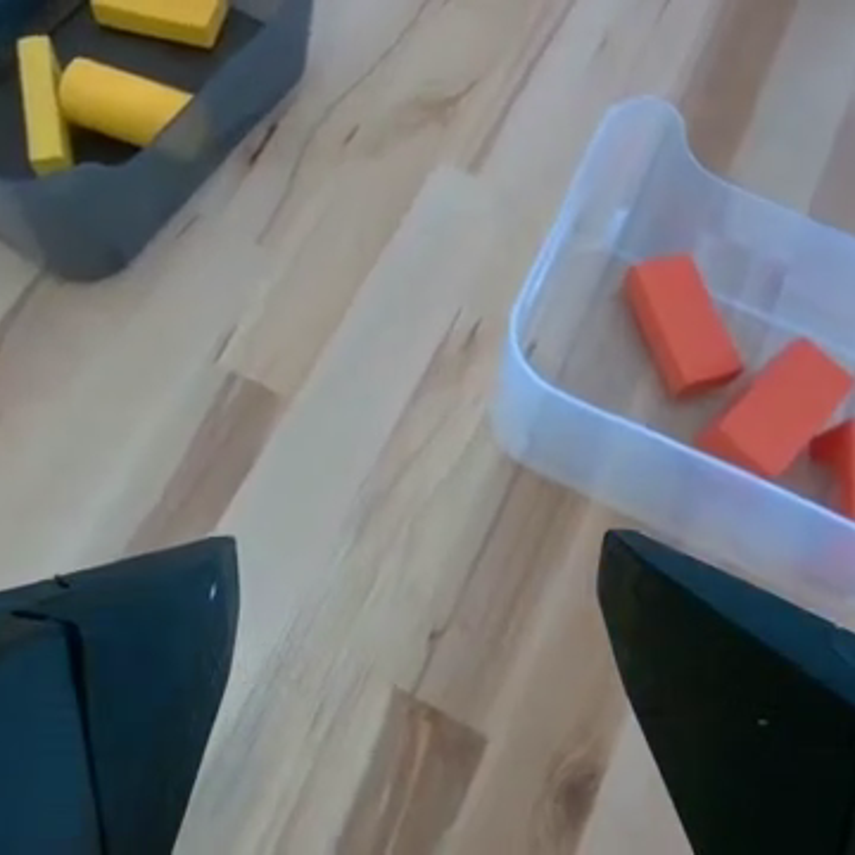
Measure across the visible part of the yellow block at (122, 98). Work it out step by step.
True size: about 2.9 cm
Edge pixels: (109, 136), (130, 75)
Apparent size = sqrt((130 - 109)^2 + (136 - 75)^2) = 65 px
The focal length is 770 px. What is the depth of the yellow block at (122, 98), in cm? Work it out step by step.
Distance = focal length * true size / apparent size = 770 * 2.9 / 65 = 34.4 cm
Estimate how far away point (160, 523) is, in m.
0.311
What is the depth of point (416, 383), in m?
0.339
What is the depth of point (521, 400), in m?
0.274
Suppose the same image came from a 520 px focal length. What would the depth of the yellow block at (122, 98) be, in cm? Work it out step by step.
Distance = focal length * true size / apparent size = 520 * 2.9 / 65 = 23.2 cm
